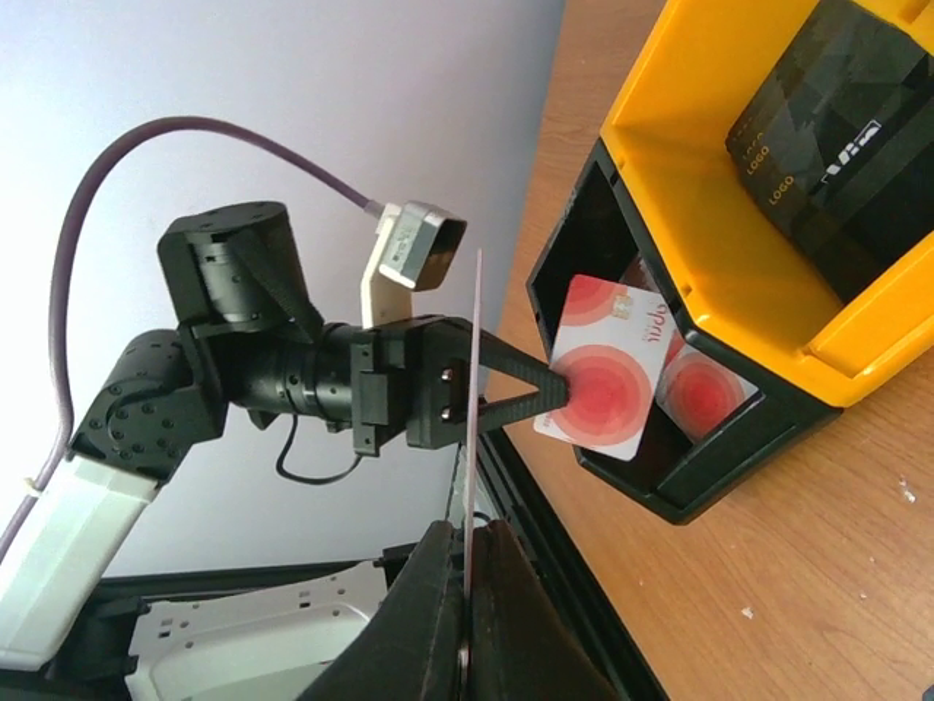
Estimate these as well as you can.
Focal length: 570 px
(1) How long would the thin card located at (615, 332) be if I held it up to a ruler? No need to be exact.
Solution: 3 in
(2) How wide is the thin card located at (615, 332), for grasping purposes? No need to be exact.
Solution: 2 in
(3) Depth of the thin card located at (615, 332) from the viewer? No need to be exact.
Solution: 12 in
